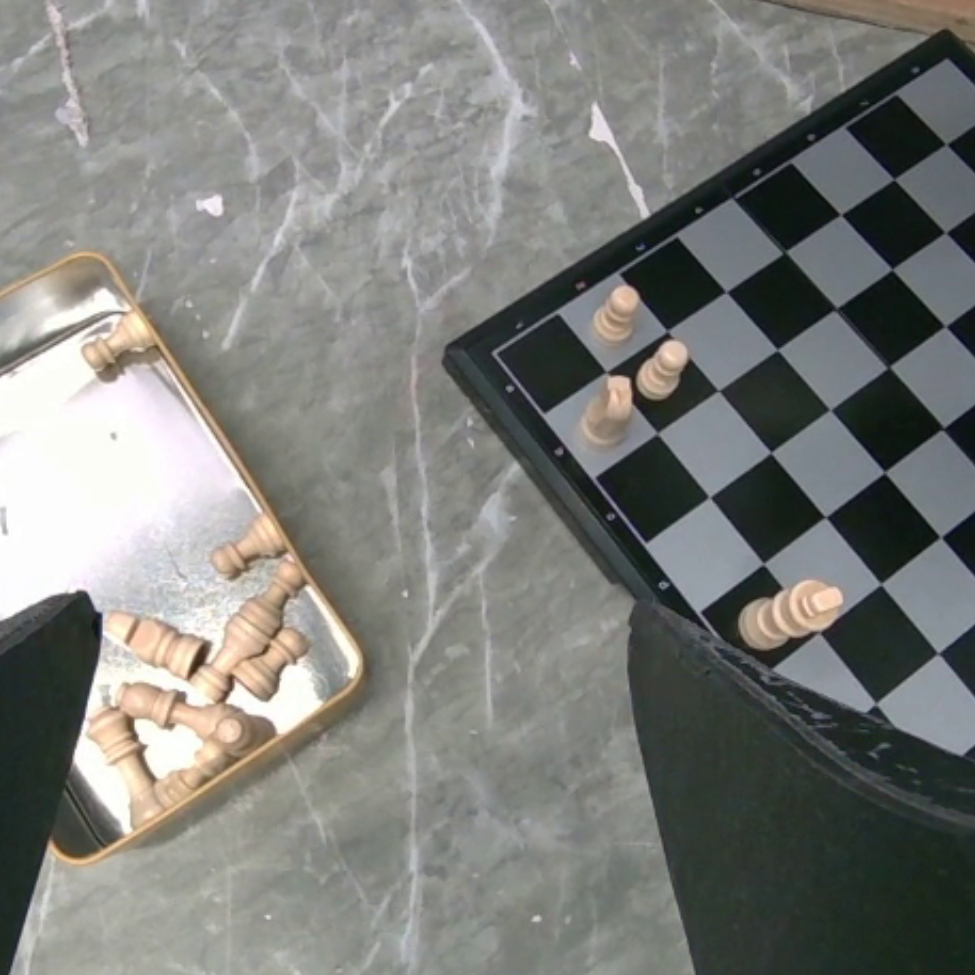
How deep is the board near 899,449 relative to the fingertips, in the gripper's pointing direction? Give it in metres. 0.167 metres
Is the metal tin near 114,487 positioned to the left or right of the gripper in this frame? left
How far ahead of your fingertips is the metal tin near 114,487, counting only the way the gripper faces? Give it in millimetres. 156 millimetres
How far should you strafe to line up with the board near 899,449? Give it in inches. right 7.9 inches
